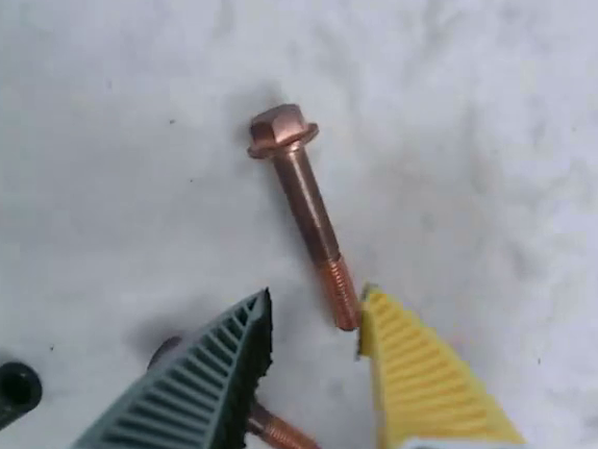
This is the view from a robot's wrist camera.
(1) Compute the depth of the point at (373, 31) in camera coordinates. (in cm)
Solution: 13.1 cm
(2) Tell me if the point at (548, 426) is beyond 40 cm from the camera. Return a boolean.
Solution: false
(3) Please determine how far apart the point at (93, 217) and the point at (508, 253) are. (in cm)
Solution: 13.5 cm
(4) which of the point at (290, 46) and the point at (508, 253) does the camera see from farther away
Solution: the point at (508, 253)
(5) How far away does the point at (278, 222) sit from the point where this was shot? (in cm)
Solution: 15.0 cm
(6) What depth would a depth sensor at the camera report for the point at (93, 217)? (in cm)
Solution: 15.1 cm
